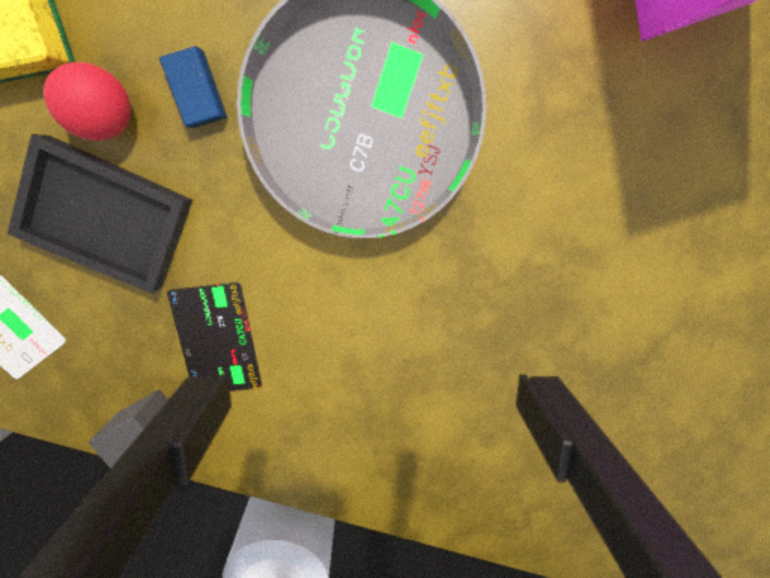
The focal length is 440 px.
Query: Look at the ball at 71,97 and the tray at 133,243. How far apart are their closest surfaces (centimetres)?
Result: 1.3 centimeters.
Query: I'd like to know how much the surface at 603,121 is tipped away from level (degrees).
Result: 0 deg.
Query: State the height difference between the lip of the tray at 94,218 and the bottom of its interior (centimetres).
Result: 1.0 centimeters.
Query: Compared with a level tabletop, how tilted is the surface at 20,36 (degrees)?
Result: 0 deg.
